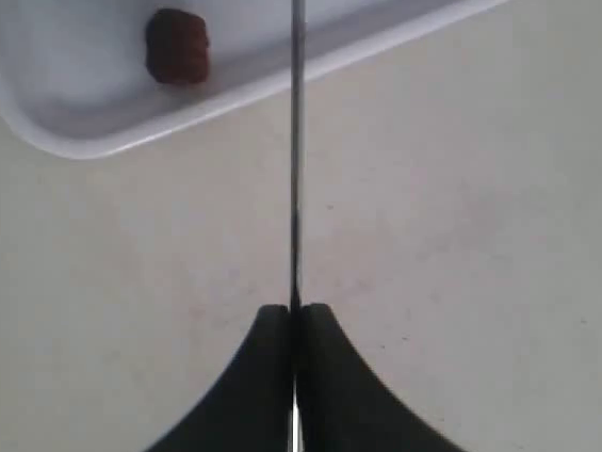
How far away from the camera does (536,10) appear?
211 millimetres

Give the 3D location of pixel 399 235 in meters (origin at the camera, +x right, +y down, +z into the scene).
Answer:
(0.037, 0.003, 0.200)

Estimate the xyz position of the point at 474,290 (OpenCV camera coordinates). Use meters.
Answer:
(0.066, 0.024, 0.203)

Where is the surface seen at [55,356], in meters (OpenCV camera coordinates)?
(-0.083, 0.044, 0.181)

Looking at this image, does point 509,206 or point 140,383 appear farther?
point 509,206

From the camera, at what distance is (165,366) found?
7.32 inches

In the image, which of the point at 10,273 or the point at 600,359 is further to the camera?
the point at 600,359

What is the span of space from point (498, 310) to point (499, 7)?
119 millimetres

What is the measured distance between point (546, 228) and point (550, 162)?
26 millimetres

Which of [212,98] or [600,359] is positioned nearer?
[212,98]

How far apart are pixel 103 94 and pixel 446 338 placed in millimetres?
153

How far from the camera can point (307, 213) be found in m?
0.195

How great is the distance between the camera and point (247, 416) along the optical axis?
76 millimetres

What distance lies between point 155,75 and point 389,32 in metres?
0.087

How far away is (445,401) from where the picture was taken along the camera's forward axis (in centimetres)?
20.0

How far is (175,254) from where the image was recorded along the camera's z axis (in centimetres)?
18.7

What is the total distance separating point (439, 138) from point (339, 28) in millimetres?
57

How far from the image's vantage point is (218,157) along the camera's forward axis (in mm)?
191

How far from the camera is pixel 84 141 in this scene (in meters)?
0.176

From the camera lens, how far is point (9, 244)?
7.08 inches

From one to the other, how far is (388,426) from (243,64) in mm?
149
